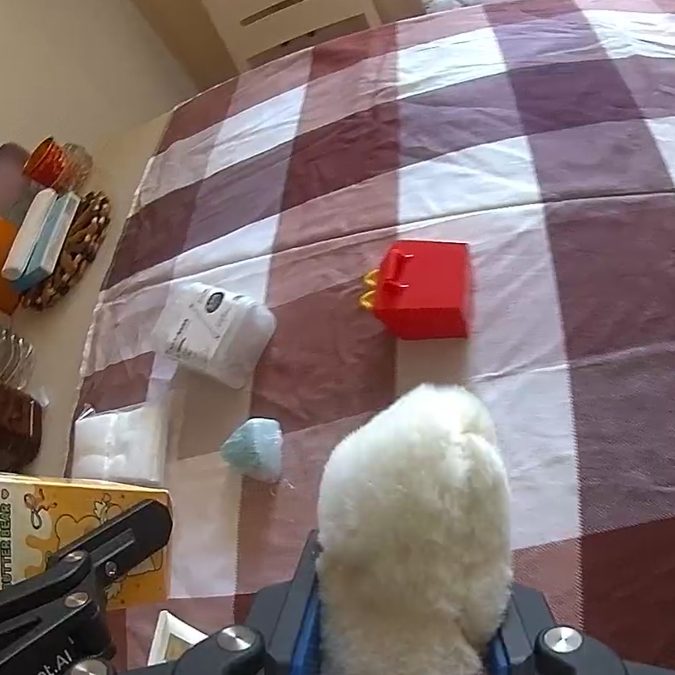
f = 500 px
the depth move for the red box near (422, 277) to reach the cardboard box near (3, 523), relative to the camera, is closer
Measured against the red box near (422, 277), the cardboard box near (3, 523) falls to the left in the image.
Taking the fluffy white pouch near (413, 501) as reference, the cardboard box near (3, 523) appears on the left side in the photo.
